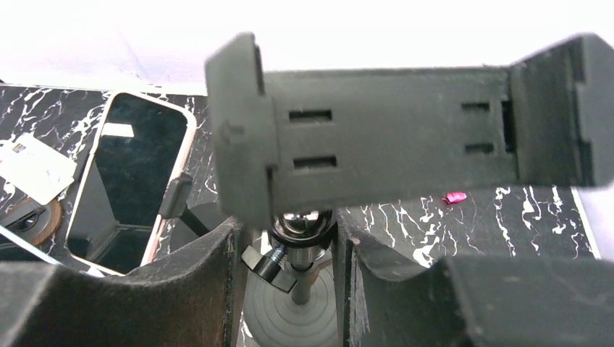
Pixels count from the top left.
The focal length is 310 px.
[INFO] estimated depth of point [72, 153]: 56.3 centimetres
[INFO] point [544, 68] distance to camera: 6.6 centimetres
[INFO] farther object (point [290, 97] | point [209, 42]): point [209, 42]
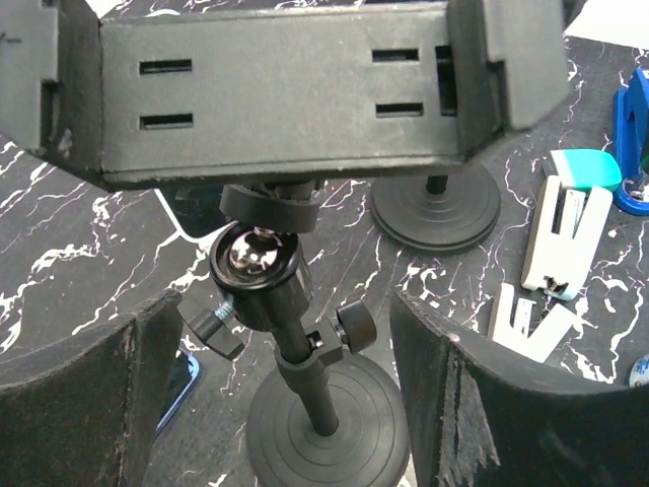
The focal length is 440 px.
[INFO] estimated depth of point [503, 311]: 31.3 centimetres
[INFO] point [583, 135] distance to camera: 42.9 centimetres
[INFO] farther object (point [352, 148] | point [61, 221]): point [61, 221]
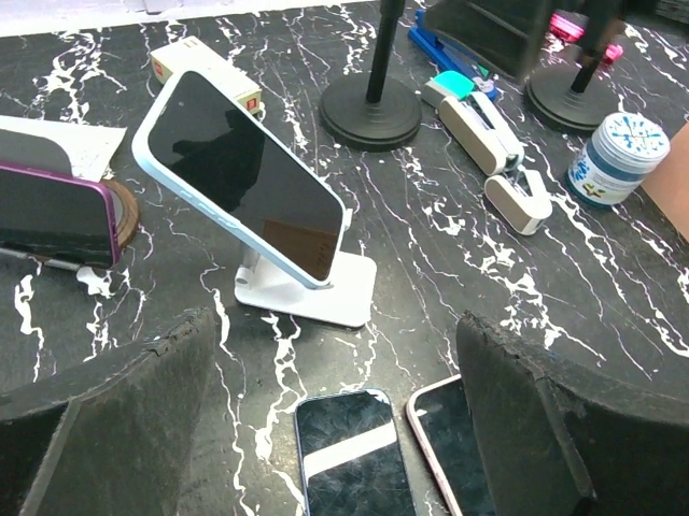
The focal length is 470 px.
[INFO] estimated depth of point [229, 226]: 26.8 centimetres
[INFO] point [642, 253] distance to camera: 45.3 centimetres
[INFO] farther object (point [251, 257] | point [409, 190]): point [409, 190]
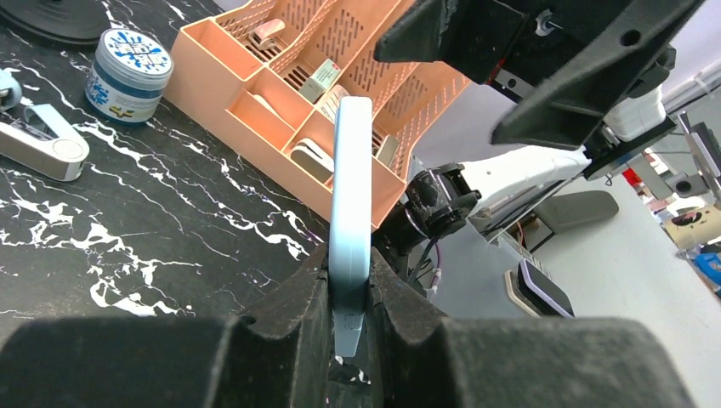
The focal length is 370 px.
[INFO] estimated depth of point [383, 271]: 10.9 centimetres
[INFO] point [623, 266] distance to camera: 235.4 centimetres
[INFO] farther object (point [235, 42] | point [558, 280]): point [558, 280]
